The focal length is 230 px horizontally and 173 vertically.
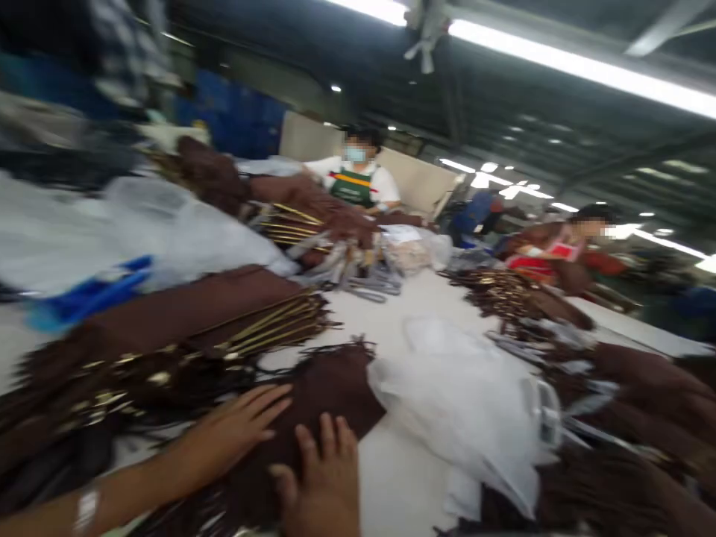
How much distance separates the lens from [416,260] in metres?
1.006

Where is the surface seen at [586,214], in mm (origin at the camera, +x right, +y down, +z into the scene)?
(1493, -468, 1330)

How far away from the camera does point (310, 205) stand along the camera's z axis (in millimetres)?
813

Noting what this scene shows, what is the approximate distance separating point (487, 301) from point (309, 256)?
0.777 m

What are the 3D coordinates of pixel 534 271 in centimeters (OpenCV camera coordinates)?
(122.2, 2.6, 145.6)

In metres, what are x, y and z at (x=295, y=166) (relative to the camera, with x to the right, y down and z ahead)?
(-0.375, -0.835, 1.531)

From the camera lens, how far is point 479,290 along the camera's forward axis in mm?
1003

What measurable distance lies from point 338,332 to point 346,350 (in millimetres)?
64

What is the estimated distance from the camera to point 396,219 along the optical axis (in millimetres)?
1339

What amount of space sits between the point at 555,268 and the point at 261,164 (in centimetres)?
202.4

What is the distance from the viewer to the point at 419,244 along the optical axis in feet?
3.208

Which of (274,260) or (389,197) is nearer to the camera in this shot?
(274,260)

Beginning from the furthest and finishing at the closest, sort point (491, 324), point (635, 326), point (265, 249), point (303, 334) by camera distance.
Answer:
point (635, 326), point (491, 324), point (265, 249), point (303, 334)

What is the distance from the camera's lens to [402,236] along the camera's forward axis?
3.249ft

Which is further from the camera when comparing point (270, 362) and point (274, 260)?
point (274, 260)

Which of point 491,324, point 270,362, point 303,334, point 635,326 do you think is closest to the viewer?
point 270,362

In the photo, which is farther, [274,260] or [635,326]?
[635,326]

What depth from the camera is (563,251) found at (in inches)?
52.94

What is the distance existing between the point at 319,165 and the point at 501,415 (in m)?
1.867

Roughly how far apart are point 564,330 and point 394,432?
0.786 m

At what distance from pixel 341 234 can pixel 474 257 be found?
888 millimetres

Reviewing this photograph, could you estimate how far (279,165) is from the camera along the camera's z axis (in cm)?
145.1

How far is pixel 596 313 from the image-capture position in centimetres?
115.9
